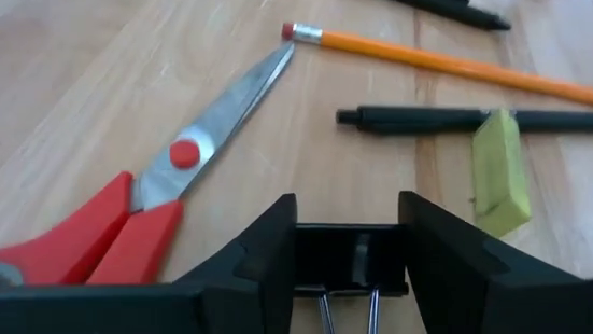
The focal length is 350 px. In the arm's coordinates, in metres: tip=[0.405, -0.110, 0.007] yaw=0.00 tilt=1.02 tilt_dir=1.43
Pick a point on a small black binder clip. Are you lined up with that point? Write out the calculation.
Small black binder clip: at (349, 258)
Where the gripper would land if lowered vertically: (334, 222)
Gap right in the picture ~ -0.001 m
Gap up in the picture ~ -0.018 m
Picture right, in the arm's axes = (cos(yaw), sin(yaw)) = (cos(0.00), sin(0.00)) = (1.000, 0.000)
Picture up, in the arm's axes = (-sin(yaw), cos(yaw)) = (0.000, 1.000)
Move = gap right * picture right + gap up * picture up = -0.001 * (1.000, 0.000) + (-0.018) * (0.000, 1.000) = (-0.001, -0.018) m
New position = tip + move = (0.405, -0.110) + (-0.001, -0.018) = (0.404, -0.128) m
Distance to move = sqrt((-0.001)**2 + (-0.018)**2) = 0.018 m
Lined up (within 0.02 m)? 0.018 < 0.02, so yes
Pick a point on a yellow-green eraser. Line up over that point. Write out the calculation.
Yellow-green eraser: at (500, 166)
Where the gripper would land if lowered vertically: (334, 222)
Gap right in the picture ~ 0.059 m
Gap up in the picture ~ 0.019 m
Picture right, in the arm's axes = (cos(yaw), sin(yaw)) = (cos(0.00), sin(0.00)) = (1.000, 0.000)
Picture up, in the arm's axes = (-sin(yaw), cos(yaw)) = (0.000, 1.000)
Move = gap right * picture right + gap up * picture up = 0.059 * (1.000, 0.000) + 0.019 * (0.000, 1.000) = (0.059, 0.019) m
New position = tip + move = (0.405, -0.110) + (0.059, 0.019) = (0.464, -0.091) m
Distance to move = sqrt(0.059**2 + 0.019**2) = 0.062 m
Lined up to begin with (within 0.02 m)? 0.062 >= 0.02, so no
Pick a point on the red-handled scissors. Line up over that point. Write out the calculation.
Red-handled scissors: at (159, 189)
Where the gripper would land if lowered vertically: (334, 222)
Gap right in the picture ~ -0.058 m
Gap up in the picture ~ 0.005 m
Picture right, in the arm's axes = (cos(yaw), sin(yaw)) = (cos(0.00), sin(0.00)) = (1.000, 0.000)
Picture up, in the arm's axes = (-sin(yaw), cos(yaw)) = (0.000, 1.000)
Move = gap right * picture right + gap up * picture up = -0.058 * (1.000, 0.000) + 0.005 * (0.000, 1.000) = (-0.058, 0.005) m
New position = tip + move = (0.405, -0.110) + (-0.058, 0.005) = (0.347, -0.105) m
Distance to move = sqrt((-0.058)**2 + 0.005**2) = 0.058 m
Lined up to begin with (within 0.02 m)? 0.058 >= 0.02, so no
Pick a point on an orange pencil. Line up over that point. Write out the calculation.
Orange pencil: at (451, 63)
Where the gripper would land if lowered vertically: (334, 222)
Gap right in the picture ~ 0.062 m
Gap up in the picture ~ 0.087 m
Picture right, in the arm's axes = (cos(yaw), sin(yaw)) = (cos(0.00), sin(0.00)) = (1.000, 0.000)
Picture up, in the arm's axes = (-sin(yaw), cos(yaw)) = (0.000, 1.000)
Move = gap right * picture right + gap up * picture up = 0.062 * (1.000, 0.000) + 0.087 * (0.000, 1.000) = (0.062, 0.087) m
New position = tip + move = (0.405, -0.110) + (0.062, 0.087) = (0.467, -0.023) m
Distance to move = sqrt(0.062**2 + 0.087**2) = 0.107 m
Lined up to begin with (within 0.02 m)? 0.107 >= 0.02, so no
